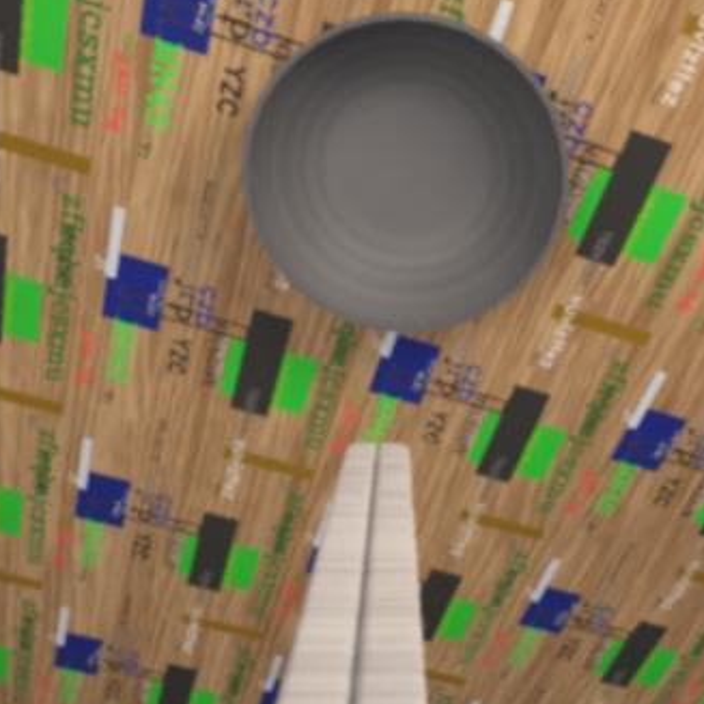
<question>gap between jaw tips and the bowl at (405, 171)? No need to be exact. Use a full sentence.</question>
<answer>The Euclidean distance from the gripper fingertips to the bowl at (405, 171) is 24 centimeters.</answer>
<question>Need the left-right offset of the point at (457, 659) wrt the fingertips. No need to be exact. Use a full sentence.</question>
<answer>The side offset from the fingertips to the point at (457, 659) works out to 3 centimeters to the right.</answer>
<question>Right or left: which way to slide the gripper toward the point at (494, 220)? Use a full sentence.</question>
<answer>To line up with the point at (494, 220), the gripper must shift right.</answer>
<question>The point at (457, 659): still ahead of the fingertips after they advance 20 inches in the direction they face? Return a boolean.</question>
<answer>False</answer>
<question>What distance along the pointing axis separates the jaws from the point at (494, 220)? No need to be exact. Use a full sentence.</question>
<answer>Measured along the approach axis, the fingertips are short of the point at (494, 220) by 23 centimeters.</answer>
